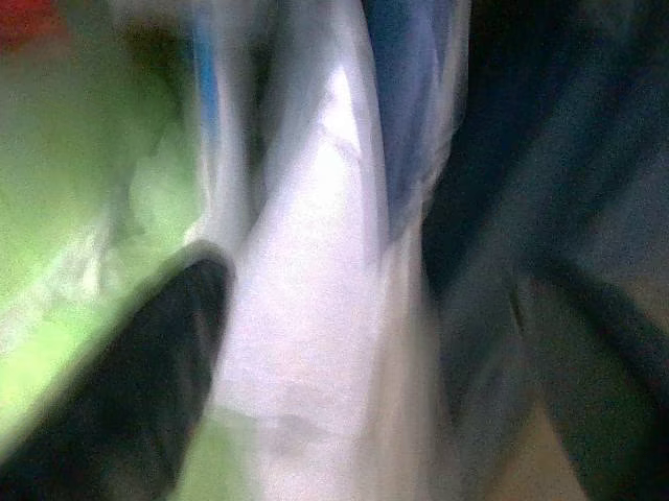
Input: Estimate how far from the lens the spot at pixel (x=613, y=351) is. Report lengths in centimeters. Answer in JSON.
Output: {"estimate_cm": 6.6}
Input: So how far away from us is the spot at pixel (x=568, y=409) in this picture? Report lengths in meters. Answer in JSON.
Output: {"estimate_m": 0.079}
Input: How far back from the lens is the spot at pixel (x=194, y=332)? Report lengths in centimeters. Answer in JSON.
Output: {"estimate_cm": 8.1}
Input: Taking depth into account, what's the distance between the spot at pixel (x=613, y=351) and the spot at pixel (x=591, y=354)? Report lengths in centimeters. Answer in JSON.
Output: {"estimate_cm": 0.6}
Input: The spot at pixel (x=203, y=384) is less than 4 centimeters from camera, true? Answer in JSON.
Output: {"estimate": false}
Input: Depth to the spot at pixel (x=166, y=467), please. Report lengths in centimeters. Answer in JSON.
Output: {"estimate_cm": 7.5}
